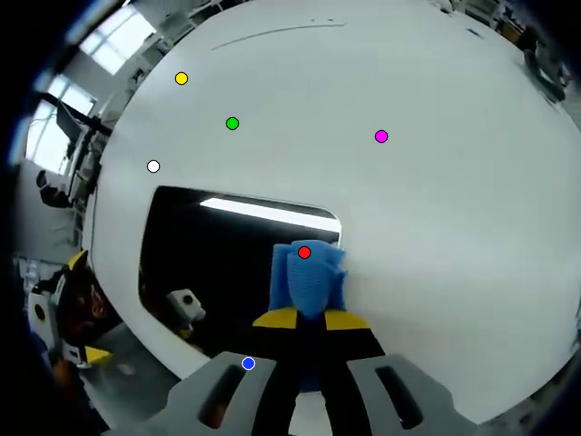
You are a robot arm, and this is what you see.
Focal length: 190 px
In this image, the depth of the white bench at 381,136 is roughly 14.4 centimetres.
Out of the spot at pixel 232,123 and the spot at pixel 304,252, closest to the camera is the spot at pixel 304,252.
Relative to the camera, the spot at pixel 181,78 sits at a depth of 25.9 centimetres.
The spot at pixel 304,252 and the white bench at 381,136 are 11.9 centimetres apart.
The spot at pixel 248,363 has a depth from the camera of 5.3 centimetres.
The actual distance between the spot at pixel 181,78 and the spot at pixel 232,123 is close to 28.2 centimetres.
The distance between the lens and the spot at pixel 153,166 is 20.9 centimetres.
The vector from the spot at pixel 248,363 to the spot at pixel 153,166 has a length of 28.7 centimetres.
